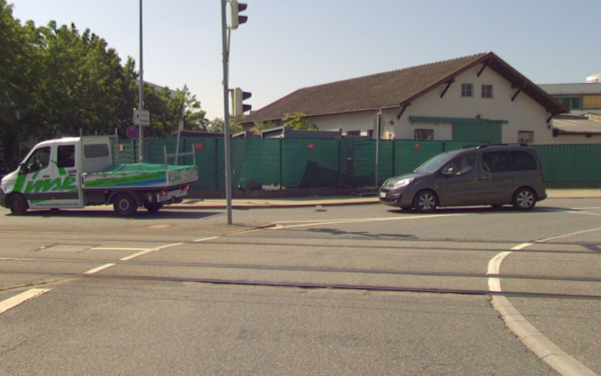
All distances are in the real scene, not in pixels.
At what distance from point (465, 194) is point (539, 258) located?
798 centimetres

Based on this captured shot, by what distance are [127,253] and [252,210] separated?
9681 millimetres

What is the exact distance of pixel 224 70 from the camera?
42.7 ft

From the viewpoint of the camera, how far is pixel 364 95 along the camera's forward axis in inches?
1611

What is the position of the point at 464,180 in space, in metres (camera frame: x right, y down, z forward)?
(4.39, -0.23, 17.21)

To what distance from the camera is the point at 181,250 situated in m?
9.79

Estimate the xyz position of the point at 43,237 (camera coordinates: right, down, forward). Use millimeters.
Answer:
(-5201, 983, 11769)

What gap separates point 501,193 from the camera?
678 inches

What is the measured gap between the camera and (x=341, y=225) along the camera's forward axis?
46.0ft

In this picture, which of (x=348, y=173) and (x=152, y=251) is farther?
(x=348, y=173)

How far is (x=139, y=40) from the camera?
21160mm

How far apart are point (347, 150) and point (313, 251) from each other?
13.7 m

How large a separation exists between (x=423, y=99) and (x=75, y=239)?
91.5ft

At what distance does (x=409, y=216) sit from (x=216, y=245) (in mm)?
7393

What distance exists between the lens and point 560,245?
35.1ft

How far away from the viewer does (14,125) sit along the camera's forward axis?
34104mm

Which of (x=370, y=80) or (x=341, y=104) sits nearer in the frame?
(x=341, y=104)

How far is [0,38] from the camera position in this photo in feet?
92.9

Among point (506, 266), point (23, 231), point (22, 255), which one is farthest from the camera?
point (23, 231)

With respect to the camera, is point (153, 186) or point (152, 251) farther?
point (153, 186)

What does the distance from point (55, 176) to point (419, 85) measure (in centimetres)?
2543

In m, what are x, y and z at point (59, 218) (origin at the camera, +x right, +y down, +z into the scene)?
(-7.03, 0.87, 16.98)

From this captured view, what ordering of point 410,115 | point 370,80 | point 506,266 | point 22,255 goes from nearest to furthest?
point 506,266
point 22,255
point 410,115
point 370,80
